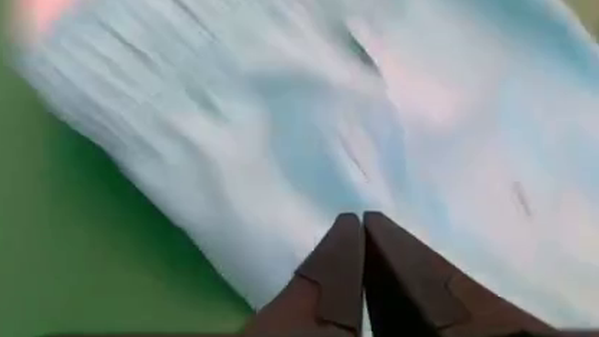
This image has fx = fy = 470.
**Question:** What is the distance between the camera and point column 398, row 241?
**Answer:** Point column 398, row 241 sits about 87 mm away.

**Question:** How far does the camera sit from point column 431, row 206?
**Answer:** I'd estimate 229 mm.

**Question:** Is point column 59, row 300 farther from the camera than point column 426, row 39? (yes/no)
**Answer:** no

